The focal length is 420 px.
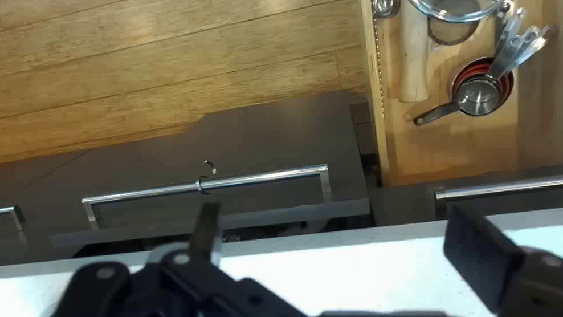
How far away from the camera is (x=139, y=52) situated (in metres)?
1.419

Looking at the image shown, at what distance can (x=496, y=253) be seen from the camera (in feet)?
0.433

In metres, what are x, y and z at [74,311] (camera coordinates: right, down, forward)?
(-0.047, 0.035, 0.091)

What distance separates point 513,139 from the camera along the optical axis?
0.686 m

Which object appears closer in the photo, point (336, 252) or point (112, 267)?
point (112, 267)

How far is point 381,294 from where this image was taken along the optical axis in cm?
45.3

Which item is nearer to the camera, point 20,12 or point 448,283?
point 448,283

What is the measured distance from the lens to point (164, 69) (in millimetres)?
1428

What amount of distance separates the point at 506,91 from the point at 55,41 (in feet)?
4.647

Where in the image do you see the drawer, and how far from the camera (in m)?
(448, 147), 0.700 m

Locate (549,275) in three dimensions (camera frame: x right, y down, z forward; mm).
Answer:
(71, 31, 115)

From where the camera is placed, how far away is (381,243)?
43.4 cm

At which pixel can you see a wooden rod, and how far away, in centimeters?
(414, 56), 65.0 centimeters

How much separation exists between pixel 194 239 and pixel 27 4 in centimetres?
163.1

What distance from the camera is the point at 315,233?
1.541 ft

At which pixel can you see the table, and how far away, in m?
(331, 279), 0.453 m

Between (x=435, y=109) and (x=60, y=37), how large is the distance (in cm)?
130.8

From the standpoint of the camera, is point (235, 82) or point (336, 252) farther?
point (235, 82)

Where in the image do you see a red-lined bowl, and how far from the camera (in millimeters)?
(473,71), 644 millimeters

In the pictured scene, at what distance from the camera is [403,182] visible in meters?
0.723

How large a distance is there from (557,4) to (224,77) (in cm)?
99.0
